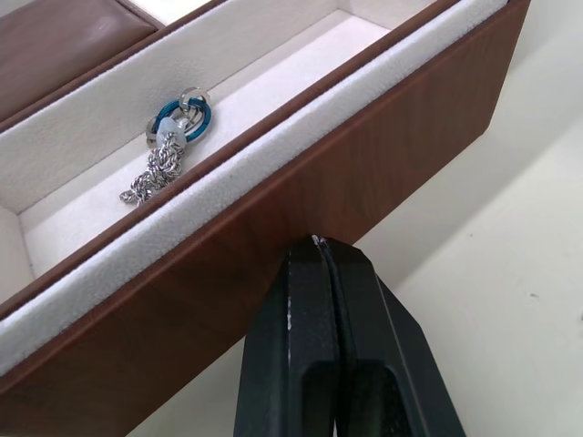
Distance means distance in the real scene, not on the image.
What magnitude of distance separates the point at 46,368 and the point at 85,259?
0.085 feet

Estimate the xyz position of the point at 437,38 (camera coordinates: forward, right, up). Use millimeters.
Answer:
(92, 39, 48)

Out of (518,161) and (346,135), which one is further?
(518,161)

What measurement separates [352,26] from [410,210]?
0.387ft

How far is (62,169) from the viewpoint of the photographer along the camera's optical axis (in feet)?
0.570

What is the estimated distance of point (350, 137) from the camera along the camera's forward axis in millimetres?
89

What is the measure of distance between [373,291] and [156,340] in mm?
56

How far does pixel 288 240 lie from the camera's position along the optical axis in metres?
0.097

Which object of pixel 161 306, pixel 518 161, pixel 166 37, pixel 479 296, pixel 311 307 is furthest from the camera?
pixel 166 37

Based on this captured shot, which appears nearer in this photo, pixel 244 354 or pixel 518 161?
pixel 244 354

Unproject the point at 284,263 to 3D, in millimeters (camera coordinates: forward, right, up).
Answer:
(73, -1, -9)

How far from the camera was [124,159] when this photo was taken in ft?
0.578

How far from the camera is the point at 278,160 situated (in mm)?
83

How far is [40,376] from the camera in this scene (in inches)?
3.00

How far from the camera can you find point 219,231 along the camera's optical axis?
0.267 ft

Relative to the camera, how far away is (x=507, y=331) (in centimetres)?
10.0

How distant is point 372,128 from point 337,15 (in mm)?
140
